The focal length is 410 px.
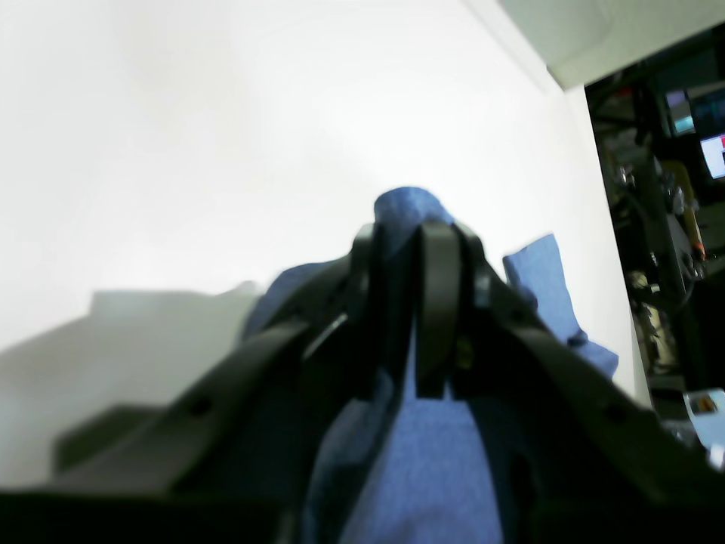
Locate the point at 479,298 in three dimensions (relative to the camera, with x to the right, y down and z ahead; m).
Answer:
(0.026, 0.006, 0.089)

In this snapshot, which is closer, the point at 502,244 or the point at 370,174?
the point at 370,174

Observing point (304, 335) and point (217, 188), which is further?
point (217, 188)

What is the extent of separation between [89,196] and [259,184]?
0.253 feet

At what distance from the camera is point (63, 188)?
166 millimetres

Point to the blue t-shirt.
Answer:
(417, 468)

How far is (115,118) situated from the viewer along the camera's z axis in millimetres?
187

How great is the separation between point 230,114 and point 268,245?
73mm

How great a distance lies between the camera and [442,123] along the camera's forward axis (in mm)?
395

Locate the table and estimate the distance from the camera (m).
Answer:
(151, 151), 0.193 m

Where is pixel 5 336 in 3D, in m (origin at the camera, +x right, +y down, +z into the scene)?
(-0.112, 0.021, 0.145)

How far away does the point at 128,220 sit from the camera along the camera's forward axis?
0.587 ft

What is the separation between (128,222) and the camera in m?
0.179

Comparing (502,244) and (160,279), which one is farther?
(502,244)

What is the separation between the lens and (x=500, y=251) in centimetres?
41.1

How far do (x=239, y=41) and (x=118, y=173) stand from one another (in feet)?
0.385

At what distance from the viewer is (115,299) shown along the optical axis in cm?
16.8

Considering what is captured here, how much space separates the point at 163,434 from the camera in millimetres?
61

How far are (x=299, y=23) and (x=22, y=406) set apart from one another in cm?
26.7
